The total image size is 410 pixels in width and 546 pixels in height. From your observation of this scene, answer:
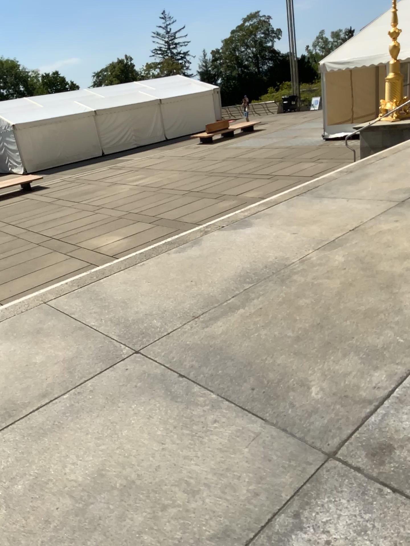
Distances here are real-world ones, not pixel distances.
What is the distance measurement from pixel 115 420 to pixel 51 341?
3.72 ft

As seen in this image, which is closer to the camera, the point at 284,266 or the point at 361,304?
the point at 361,304

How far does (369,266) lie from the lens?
332cm

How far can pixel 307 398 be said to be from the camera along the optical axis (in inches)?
83.2

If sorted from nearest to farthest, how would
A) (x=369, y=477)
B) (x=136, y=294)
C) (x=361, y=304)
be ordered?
(x=369, y=477)
(x=361, y=304)
(x=136, y=294)

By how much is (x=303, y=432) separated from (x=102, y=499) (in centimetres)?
87

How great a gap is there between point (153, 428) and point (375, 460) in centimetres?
97

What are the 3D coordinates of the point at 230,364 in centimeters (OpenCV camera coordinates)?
(15, 54, 247)

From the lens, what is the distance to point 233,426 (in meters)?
2.03

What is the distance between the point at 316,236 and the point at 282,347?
1.82 meters

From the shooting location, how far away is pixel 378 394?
2084 millimetres

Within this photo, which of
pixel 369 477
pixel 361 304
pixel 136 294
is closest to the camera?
pixel 369 477

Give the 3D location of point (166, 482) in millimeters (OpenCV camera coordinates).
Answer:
(-150, 861, 1791)

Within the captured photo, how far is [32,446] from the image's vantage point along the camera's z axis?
2.12 meters

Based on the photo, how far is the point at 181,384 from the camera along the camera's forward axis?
238cm

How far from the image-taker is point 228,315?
295cm

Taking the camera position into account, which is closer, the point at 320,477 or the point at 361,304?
the point at 320,477

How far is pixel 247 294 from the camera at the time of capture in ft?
10.5

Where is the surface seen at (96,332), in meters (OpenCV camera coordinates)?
(-0.74, 0.45, 3.08)

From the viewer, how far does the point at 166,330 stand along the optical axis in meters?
2.90

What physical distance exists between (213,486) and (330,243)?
2.61 meters

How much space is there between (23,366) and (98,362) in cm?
51

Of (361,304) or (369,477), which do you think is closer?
(369,477)
